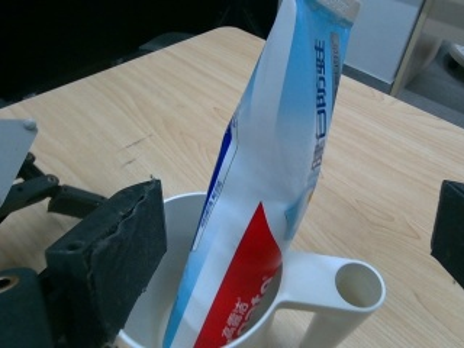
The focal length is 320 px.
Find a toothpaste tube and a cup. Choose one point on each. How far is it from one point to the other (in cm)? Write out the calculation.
Toothpaste tube: at (268, 161), depth ≈ 10.6 cm
Cup: at (329, 286), depth ≈ 12.8 cm
Gap across the image ≈ 5.6 cm
Depth gap = 12.8 - 10.6 = 2.2 cm
Total distance = sqrt(gap across the image^2 + depth gap^2) = sqrt(5.6^2 + 2.2^2) = 6.0 cm
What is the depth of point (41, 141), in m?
0.312
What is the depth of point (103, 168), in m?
0.292
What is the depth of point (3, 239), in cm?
23.4
